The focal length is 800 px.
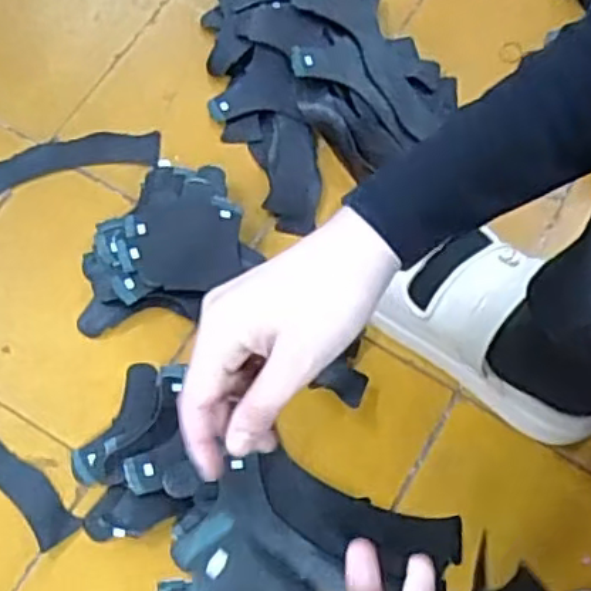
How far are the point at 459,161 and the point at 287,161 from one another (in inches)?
12.25

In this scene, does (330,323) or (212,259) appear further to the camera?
(212,259)

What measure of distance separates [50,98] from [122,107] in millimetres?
66

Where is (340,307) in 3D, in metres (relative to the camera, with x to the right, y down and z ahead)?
(0.020, 0.006, 0.373)

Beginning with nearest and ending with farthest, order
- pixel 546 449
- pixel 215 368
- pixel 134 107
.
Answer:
pixel 215 368, pixel 546 449, pixel 134 107

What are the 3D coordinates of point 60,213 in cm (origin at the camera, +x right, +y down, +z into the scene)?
(-19.6, -6.7, 65.9)

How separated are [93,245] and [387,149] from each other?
25.8 centimetres

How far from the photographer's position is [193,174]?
66.5 centimetres

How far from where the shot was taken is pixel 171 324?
627 millimetres

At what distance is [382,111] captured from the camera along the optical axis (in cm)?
70.5

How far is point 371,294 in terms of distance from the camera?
14.78 inches

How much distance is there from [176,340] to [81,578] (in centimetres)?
19.2

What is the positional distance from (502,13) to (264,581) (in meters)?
0.614

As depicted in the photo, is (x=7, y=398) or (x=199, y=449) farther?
(x=7, y=398)

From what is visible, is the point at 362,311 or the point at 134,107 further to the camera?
the point at 134,107

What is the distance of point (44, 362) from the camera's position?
0.608 metres

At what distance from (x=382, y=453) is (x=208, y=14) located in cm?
42.9

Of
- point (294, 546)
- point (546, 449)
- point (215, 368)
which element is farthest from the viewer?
point (546, 449)

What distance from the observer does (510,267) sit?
58.2 centimetres

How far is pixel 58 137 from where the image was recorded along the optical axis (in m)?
0.685

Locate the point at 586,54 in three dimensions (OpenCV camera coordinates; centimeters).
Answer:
(13.0, -10.7, 38.5)

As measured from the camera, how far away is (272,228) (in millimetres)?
673

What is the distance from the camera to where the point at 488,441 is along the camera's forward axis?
2.074 ft
